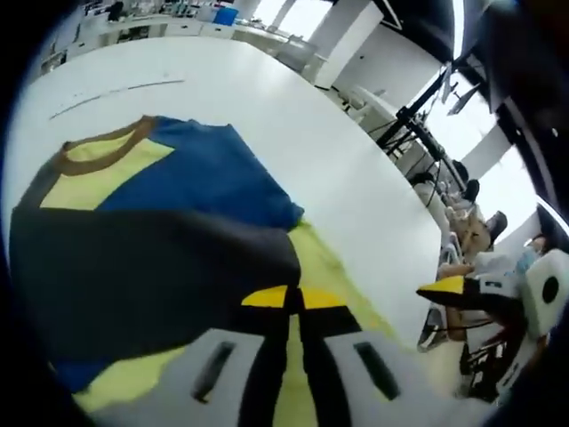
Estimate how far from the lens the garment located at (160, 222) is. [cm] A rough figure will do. 12 centimeters
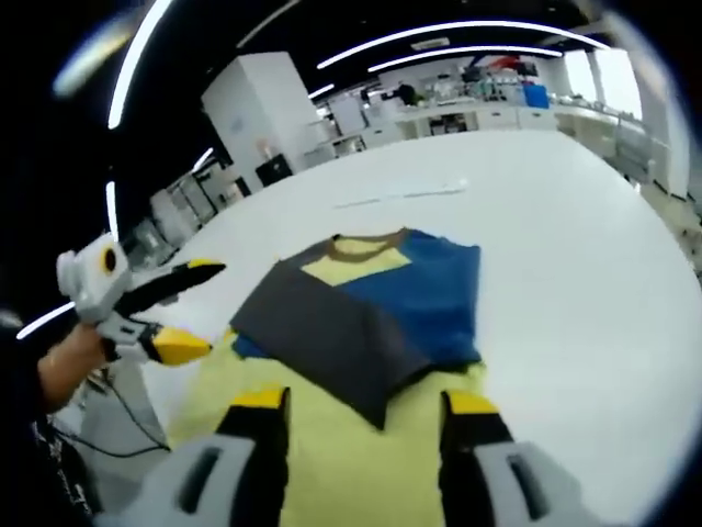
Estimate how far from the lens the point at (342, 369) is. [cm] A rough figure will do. 20 centimeters
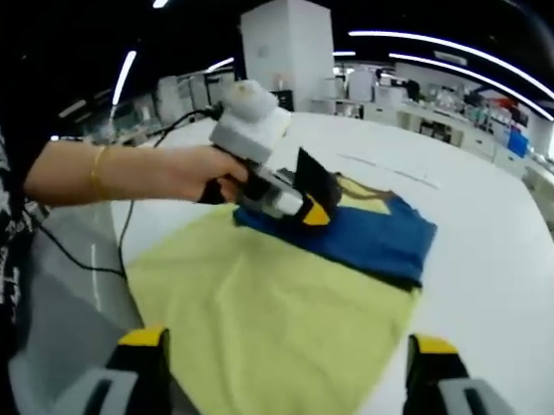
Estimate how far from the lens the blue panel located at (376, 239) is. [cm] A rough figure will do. 27 centimeters
